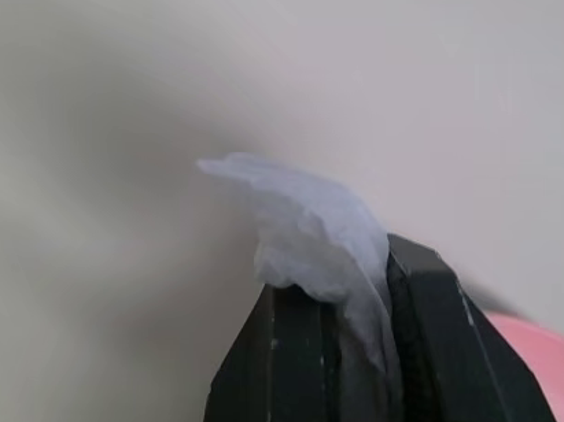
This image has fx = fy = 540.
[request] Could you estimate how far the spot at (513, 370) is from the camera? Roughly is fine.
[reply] 0.06 metres
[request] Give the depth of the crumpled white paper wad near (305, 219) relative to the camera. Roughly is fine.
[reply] 0.08 metres
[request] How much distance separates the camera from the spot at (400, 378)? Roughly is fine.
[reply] 0.07 metres
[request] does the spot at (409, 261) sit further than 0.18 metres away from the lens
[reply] nope
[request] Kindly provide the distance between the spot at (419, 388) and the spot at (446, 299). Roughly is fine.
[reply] 0.01 metres
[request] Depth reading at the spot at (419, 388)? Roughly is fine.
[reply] 0.06 metres
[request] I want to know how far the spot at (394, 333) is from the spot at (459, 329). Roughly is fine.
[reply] 0.01 metres
